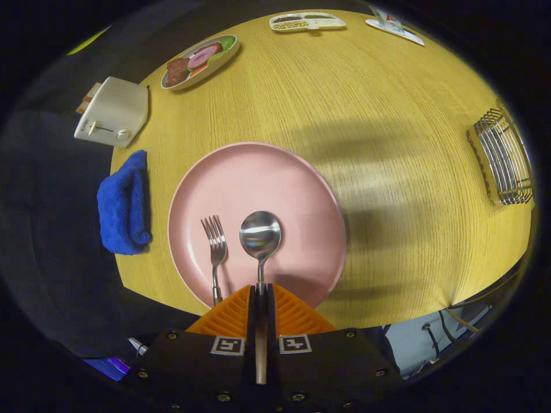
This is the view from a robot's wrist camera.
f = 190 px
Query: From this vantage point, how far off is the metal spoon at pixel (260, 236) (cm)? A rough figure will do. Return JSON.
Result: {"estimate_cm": 17}
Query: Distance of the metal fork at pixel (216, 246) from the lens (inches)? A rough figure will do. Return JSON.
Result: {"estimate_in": 8}
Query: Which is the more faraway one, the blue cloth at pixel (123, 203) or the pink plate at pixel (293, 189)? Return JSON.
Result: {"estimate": "blue cloth"}
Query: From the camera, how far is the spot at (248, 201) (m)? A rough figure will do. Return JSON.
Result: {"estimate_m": 0.19}
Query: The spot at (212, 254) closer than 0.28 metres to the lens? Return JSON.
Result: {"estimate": true}
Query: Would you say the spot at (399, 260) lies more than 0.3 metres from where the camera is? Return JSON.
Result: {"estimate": false}
